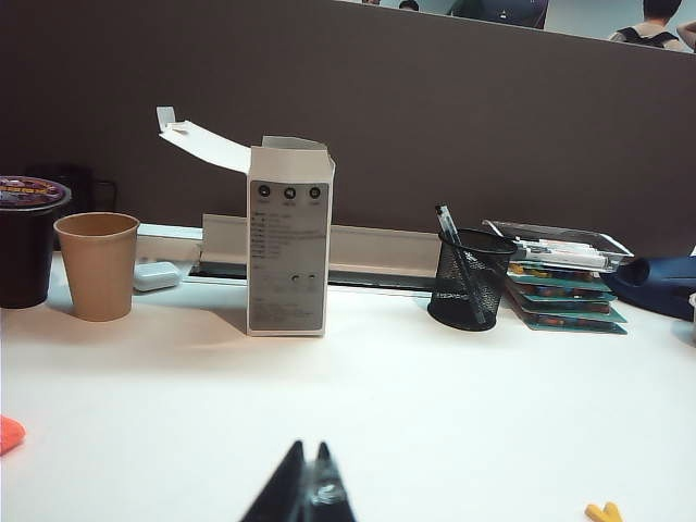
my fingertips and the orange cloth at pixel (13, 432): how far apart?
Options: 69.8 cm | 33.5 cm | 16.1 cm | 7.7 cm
33.5 cm
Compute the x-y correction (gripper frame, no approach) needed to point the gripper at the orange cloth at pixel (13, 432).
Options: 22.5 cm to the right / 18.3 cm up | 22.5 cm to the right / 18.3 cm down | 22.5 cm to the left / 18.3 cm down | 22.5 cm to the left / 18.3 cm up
22.5 cm to the left / 18.3 cm down
